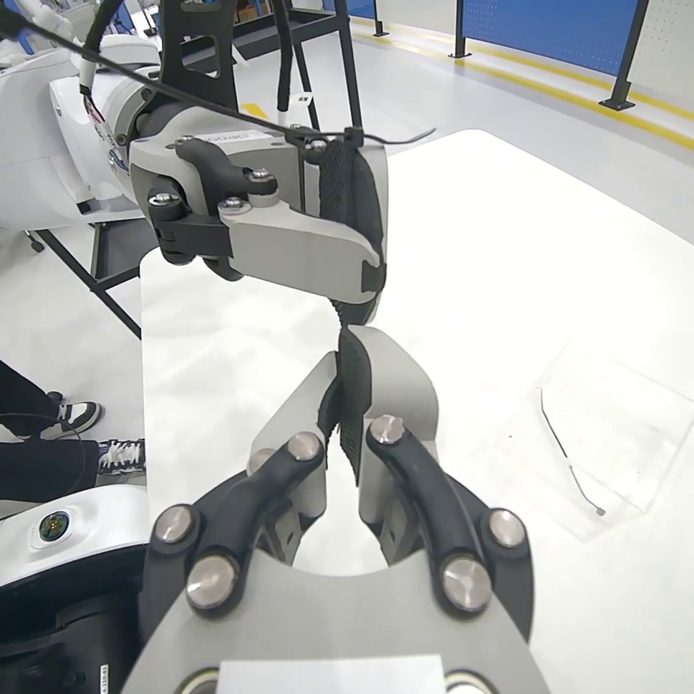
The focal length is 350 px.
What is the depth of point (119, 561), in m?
0.514
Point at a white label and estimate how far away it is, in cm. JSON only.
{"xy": [411, 682], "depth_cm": 4.9}
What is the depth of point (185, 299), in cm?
42.1
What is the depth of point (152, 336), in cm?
39.0
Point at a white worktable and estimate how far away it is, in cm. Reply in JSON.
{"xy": [692, 606], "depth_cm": 18.5}
